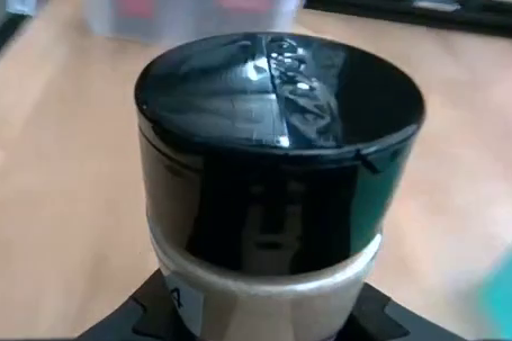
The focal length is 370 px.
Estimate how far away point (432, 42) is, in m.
0.41
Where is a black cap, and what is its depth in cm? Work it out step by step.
Position in the image: (281, 114)
Edges: (142, 154), (407, 154)
Size in the image = 407 - 142 = 265 px
Actual size ≈ 3.8 cm
Distance from the camera = focal length × actual size / size in the image = 370 × 3.8 / 265 = 5.3 cm
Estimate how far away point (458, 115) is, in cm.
30.8
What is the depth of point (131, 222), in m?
0.19
